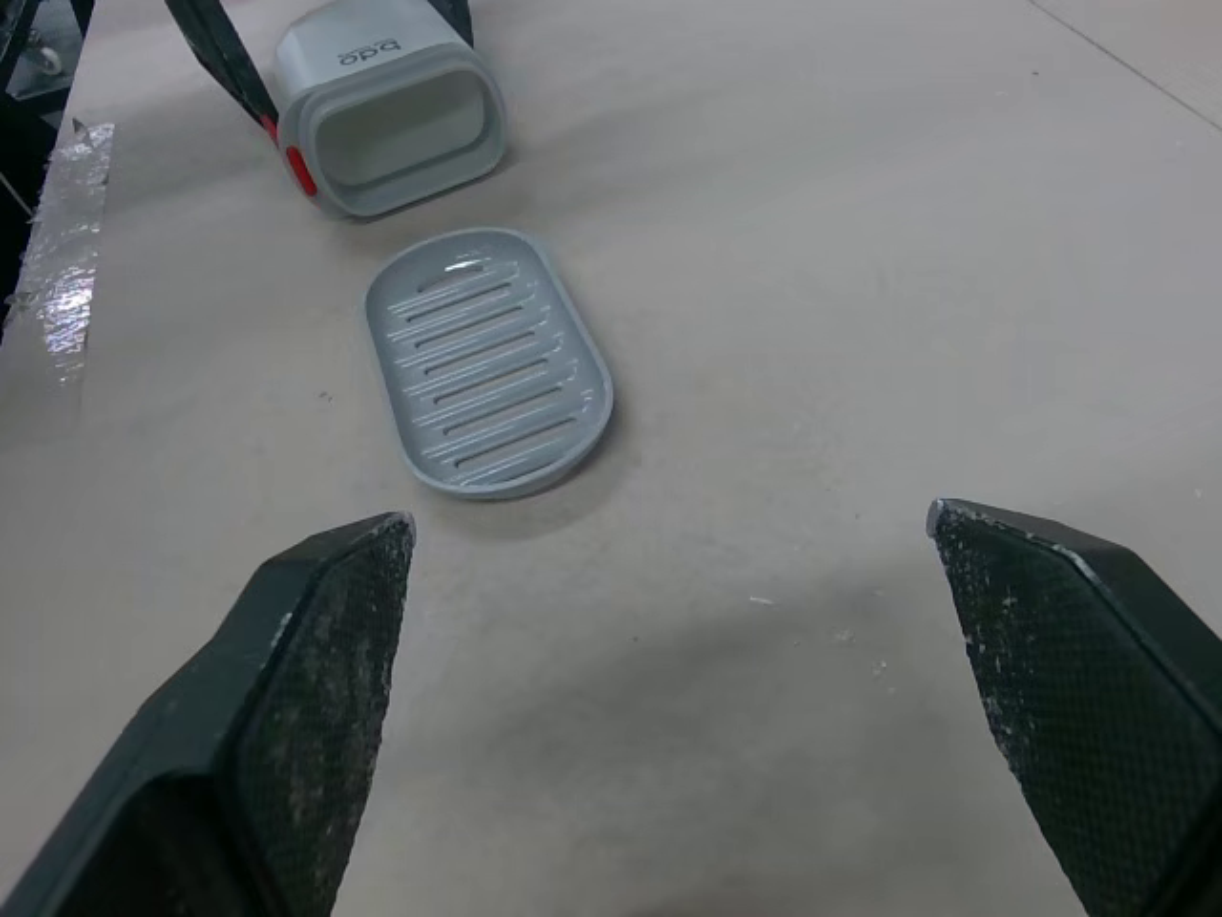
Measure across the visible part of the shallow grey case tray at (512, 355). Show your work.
Real size ≈ 5.4 cm
Edge pixels: (389, 393), (586, 333)
Apparent size = √((586 - 389)² + (393 - 333)²) = 206 px
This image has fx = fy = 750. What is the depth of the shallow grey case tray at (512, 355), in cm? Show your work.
Distance = focal length × real size / apparent size = 750 × 5.4 / 206 = 19.7 cm
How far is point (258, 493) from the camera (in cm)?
18.4
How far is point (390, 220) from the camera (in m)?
0.246
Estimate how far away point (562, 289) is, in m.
0.208
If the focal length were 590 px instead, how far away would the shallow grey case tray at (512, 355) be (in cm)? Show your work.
Distance = focal length × real size / apparent size = 590 × 5.4 / 206 = 15.5 cm
